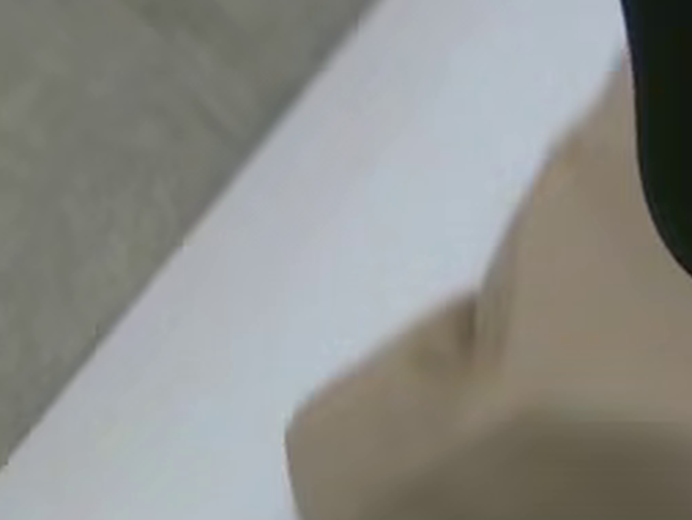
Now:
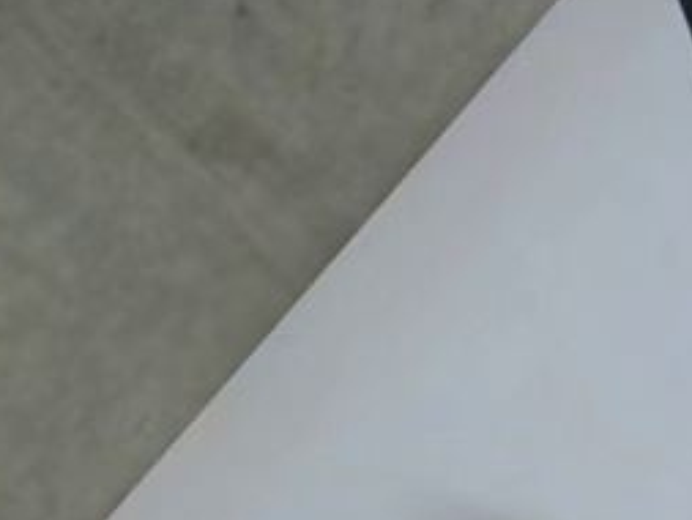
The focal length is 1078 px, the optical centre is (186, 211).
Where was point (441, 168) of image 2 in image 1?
[383, 31]
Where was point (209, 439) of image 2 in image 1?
[176, 289]
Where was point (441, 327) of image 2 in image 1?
[400, 171]
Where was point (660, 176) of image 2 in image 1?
[599, 28]
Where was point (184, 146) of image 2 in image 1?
[140, 15]
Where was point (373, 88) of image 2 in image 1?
out of view
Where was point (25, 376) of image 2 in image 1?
out of view
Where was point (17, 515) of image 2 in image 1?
out of view
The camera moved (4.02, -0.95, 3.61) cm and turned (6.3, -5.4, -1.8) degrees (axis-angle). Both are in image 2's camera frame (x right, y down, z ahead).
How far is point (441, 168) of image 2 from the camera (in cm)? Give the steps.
In image 1: (383, 31)
Lens distortion: small
With the camera's turn undone = (383, 31) rotated by (-6.3, 5.4, 1.8) degrees = (491, 156)
Parallax in x = 491 - 441 = 50 px
Pixels from centre = 491 - 186 = 305 px
Depth = (focal length · move right - pixels from centre · move ahead) / parallax = (1078 · 4.02 - 305 · 3.61) / 50 = (4333.56 - 1101.05) / 50 = 3232.51 / 50 = 64.7 cm
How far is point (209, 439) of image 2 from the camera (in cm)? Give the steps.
In image 1: (176, 289)
Lens distortion: small
With the camera's turn undone = (176, 289) rotated by (-6.3, 5.4, 1.8) degrees = (274, 411)
Parallax in x = 274 - 209 = 65 px
Pixels from centre = 274 - 186 = 88 px
Depth = (focal length · move right - pixels from centre · move ahead) / parallax = (1078 · 4.02 - 88 · 3.61) / 65 = (4333.56 - 317.68) / 65 = 4015.88 / 65 = 61.8 cm
